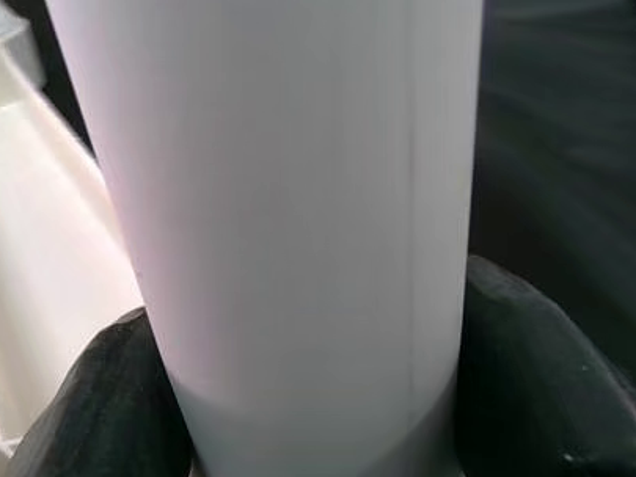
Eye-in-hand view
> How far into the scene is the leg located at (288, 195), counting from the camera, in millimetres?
55 mm
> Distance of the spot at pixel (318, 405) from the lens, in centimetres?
6.4 cm
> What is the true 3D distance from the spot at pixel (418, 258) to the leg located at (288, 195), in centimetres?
1.4 cm
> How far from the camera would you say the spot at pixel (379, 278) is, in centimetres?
5.9 cm
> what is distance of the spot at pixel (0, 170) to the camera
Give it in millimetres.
262 mm
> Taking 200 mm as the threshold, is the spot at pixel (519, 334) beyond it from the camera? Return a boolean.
False
